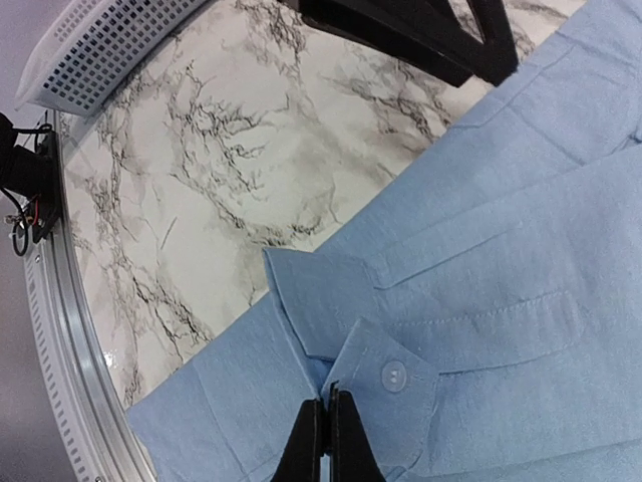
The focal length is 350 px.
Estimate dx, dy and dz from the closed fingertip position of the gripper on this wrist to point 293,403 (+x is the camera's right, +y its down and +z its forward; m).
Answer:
(-0.012, 0.040, 0.085)

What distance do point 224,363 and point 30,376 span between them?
0.315m

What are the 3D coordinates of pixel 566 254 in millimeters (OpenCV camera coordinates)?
(134, 9, 149)

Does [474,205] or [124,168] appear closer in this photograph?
[474,205]

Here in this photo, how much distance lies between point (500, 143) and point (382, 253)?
96 mm

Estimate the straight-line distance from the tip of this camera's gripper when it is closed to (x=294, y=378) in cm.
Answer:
9.5

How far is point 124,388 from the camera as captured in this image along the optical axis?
23.5 centimetres

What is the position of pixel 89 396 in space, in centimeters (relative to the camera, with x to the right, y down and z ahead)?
(-20.5, 14.5, 24.9)

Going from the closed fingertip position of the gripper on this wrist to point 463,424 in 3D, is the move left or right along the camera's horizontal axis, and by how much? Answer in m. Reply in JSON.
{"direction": "right", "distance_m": 0.075}

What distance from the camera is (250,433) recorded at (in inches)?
7.21

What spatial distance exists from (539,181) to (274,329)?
17.6 centimetres

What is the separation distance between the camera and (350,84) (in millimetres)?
232

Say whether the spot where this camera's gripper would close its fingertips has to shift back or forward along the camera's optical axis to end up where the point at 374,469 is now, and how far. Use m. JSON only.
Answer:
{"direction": "back", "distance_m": 0.036}

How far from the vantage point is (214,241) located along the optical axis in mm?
237

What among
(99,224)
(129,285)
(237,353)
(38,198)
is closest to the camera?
(237,353)

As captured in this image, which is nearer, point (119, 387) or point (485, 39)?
point (485, 39)

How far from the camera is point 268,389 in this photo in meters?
0.187

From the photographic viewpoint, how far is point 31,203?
14.02 inches

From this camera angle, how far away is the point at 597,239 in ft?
0.469

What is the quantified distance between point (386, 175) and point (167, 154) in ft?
0.648

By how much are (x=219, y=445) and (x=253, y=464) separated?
0.026 m

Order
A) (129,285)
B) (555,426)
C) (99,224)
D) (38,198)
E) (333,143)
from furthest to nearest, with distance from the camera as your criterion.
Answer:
(38,198) → (99,224) → (129,285) → (333,143) → (555,426)

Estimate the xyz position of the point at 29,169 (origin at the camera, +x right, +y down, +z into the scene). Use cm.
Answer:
(-37.3, -9.1, 34.2)

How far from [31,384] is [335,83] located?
46.1 cm

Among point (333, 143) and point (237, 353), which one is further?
point (333, 143)

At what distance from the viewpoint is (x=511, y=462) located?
129 millimetres

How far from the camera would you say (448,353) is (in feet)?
0.524
